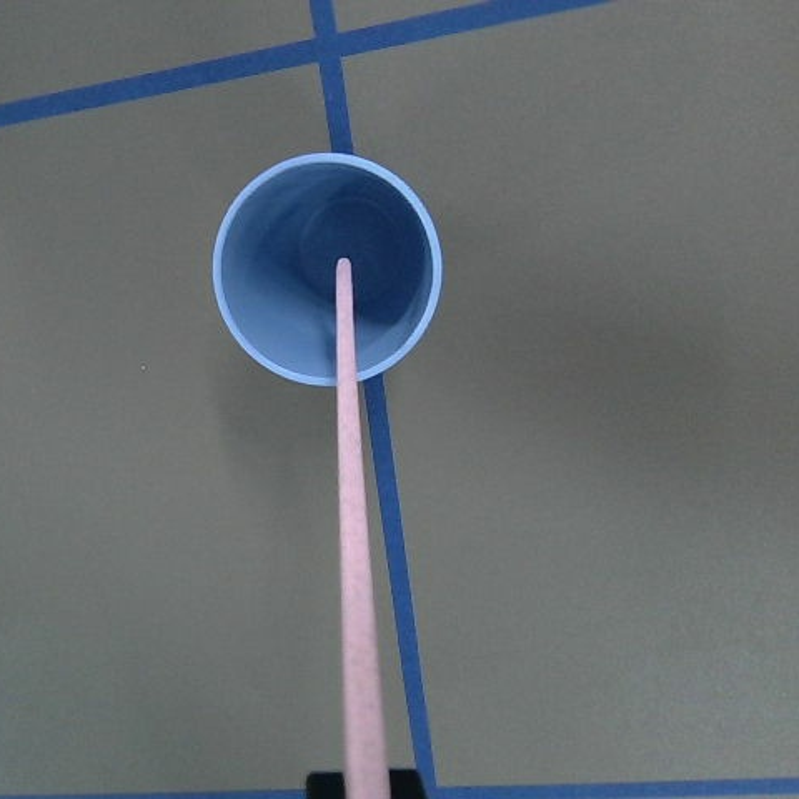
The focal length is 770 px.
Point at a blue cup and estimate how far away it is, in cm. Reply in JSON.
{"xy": [322, 208], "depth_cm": 35.6}
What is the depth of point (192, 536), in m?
0.419
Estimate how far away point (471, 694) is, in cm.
41.6
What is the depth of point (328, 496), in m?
0.400
